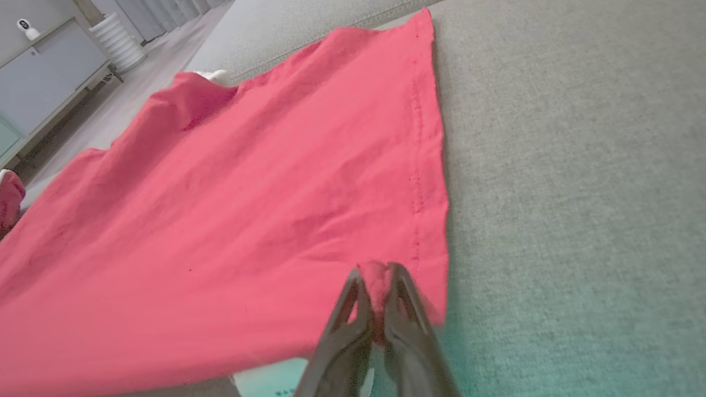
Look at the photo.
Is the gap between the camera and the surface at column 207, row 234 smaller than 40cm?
yes
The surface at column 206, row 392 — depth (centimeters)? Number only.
15.2
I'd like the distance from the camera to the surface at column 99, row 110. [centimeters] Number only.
260.8
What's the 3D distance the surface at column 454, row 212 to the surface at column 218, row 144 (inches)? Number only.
7.6
